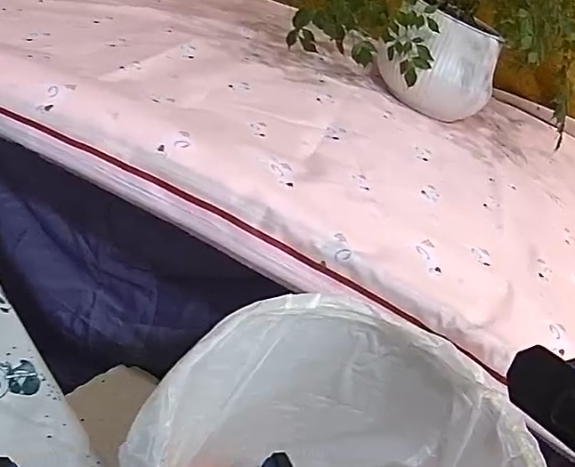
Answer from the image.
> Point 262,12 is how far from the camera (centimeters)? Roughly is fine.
Depth: 87 cm.
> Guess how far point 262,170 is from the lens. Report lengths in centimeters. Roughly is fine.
Looks like 41 cm.
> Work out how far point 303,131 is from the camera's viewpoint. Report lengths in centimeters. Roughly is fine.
That's 52 cm.
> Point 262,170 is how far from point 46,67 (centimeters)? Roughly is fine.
I'd say 21 cm.
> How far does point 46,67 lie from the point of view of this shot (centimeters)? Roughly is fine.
Roughly 44 cm.
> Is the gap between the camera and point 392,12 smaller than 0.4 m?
No
